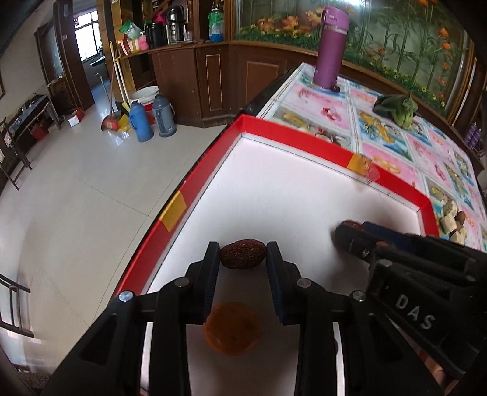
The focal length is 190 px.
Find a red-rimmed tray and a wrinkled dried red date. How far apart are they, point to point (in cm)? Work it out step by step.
Red-rimmed tray: pixel (323, 143), depth ≈ 17.4 cm
Wrinkled dried red date: pixel (243, 253), depth ≈ 11.4 cm
Gap in the image plane ≈ 12.4 cm
Depth gap = 17.4 - 11.4 = 6.0 cm
Total distance = √(gap in the image plane² + depth gap²) = √(12.4² + 6.0²) = 13.8 cm
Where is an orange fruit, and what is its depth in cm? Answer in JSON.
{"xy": [233, 329], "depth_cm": 7.9}
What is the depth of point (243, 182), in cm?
16.6
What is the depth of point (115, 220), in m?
0.964
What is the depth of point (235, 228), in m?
0.141
